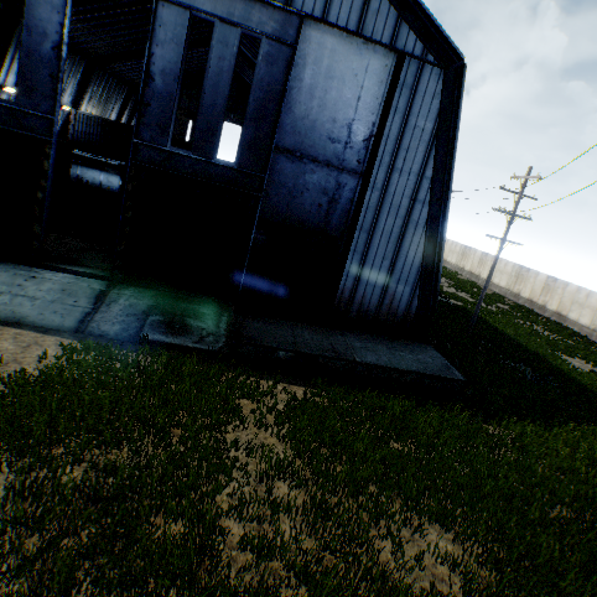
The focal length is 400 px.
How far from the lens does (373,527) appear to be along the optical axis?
782 centimetres

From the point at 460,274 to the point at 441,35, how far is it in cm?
3900

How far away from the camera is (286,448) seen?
9.40 m

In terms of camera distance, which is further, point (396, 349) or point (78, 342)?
point (396, 349)

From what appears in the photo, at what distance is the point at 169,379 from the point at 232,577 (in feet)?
17.6

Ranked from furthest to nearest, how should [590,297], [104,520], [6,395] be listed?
1. [590,297]
2. [6,395]
3. [104,520]

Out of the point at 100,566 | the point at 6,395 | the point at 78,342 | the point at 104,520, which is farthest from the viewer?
the point at 78,342

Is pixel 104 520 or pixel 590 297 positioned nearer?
pixel 104 520

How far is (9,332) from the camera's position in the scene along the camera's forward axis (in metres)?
11.3

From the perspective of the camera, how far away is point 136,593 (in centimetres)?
526

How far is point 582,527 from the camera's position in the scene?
8.99 metres

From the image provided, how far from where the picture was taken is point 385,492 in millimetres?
8528

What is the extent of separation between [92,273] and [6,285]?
266 centimetres

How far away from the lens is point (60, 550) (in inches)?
231

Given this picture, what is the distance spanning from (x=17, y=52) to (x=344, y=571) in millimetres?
36241

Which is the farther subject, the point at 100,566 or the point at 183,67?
the point at 183,67

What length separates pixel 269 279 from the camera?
51.7 ft

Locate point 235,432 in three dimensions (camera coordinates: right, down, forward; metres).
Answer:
(-1.42, 3.10, 9.53)

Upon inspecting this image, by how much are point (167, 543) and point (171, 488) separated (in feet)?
4.15

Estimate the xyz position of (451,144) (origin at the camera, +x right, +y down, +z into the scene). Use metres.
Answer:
(5.95, -5.99, 14.68)

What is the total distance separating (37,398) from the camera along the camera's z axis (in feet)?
27.4

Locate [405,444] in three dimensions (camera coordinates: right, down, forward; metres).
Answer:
(2.86, 3.81, 10.51)

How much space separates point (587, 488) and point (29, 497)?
475 inches
